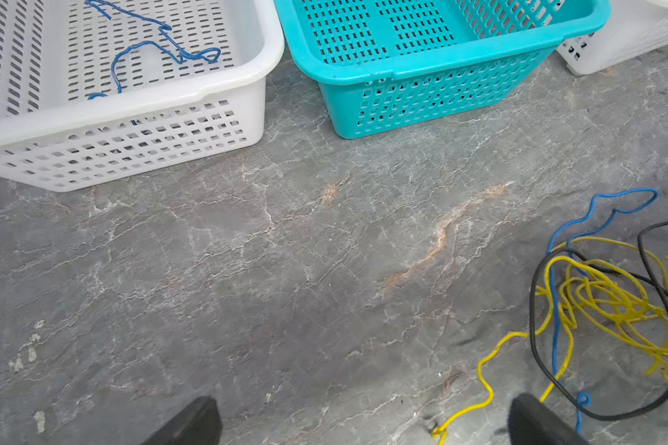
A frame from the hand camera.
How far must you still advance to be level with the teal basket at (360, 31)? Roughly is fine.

approx. 37 cm

